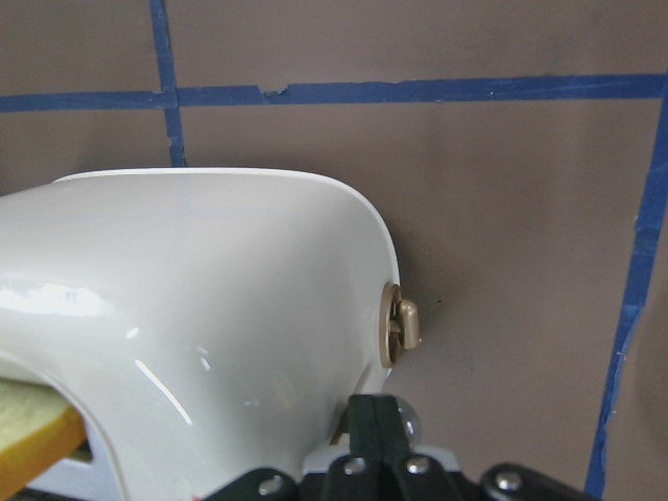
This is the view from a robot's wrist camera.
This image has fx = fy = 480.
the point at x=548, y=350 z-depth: 10 inches.
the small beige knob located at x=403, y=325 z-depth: 9 inches.
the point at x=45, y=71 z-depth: 11 inches.
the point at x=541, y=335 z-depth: 10 inches.
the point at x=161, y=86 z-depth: 10 inches.
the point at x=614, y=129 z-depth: 8 inches.
